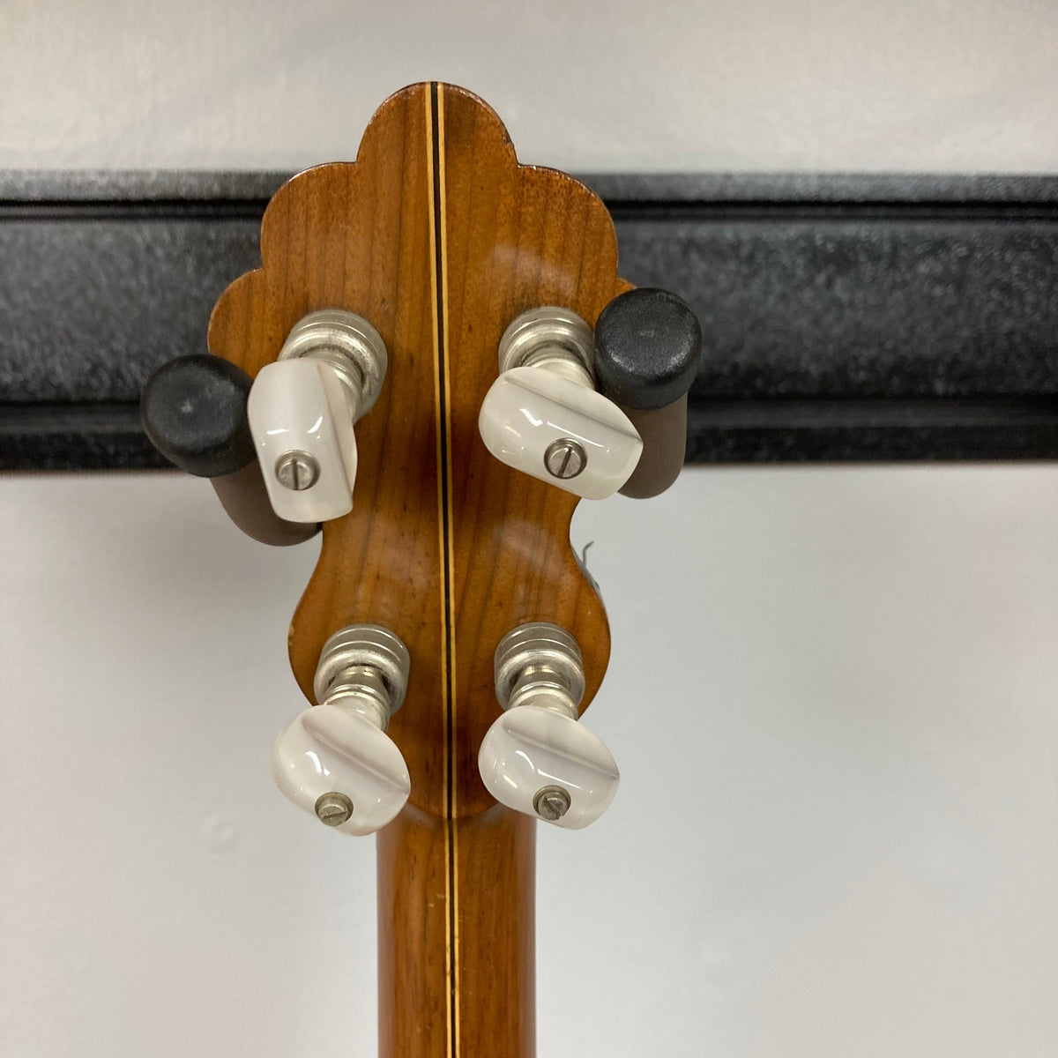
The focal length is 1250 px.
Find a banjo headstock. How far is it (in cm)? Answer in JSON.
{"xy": [441, 458], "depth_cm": 29.4}
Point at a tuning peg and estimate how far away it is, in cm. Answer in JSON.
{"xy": [348, 734], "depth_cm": 24.0}
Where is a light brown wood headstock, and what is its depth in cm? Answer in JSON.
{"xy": [421, 433], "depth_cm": 29.1}
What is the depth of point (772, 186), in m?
0.382
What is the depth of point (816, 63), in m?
0.385
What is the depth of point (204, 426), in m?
0.238
